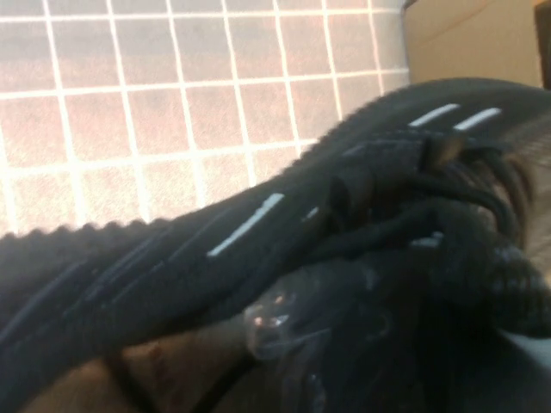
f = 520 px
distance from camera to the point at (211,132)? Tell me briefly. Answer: From the viewpoint of this photo, the point at (211,132) is 36.5cm away.
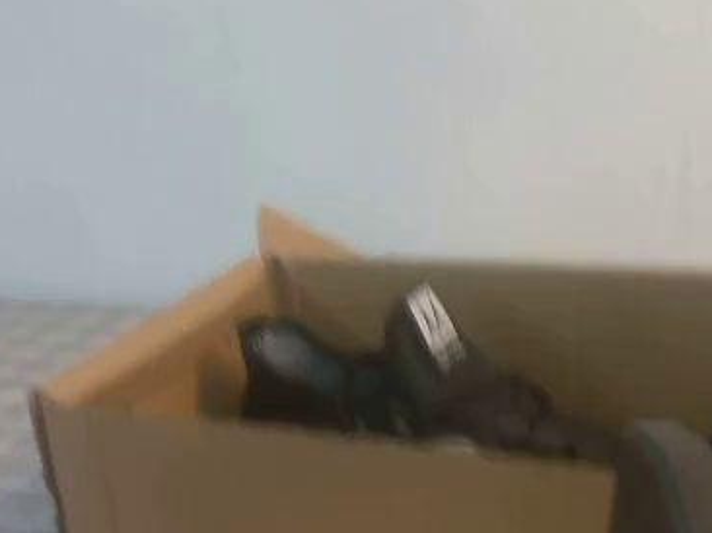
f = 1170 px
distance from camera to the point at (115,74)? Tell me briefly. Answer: From the viewpoint of this photo, the point at (115,74) is 94.0cm away.
